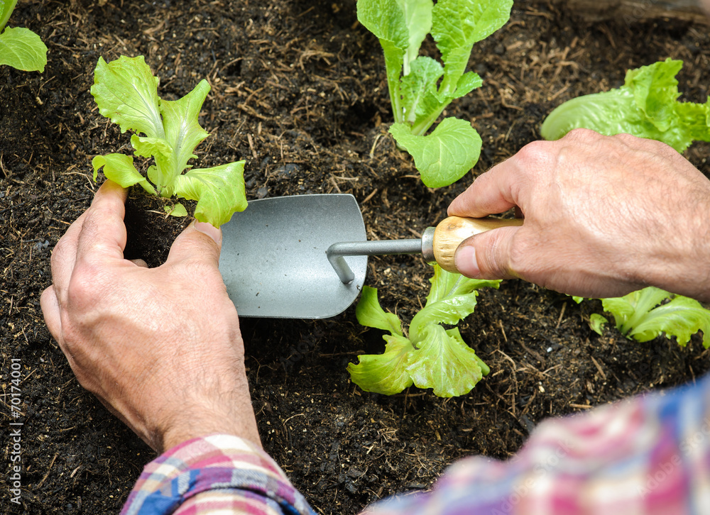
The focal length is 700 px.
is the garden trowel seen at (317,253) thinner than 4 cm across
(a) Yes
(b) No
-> (b) No
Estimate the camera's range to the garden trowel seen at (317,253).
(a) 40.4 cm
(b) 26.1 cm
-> (a) 40.4 cm
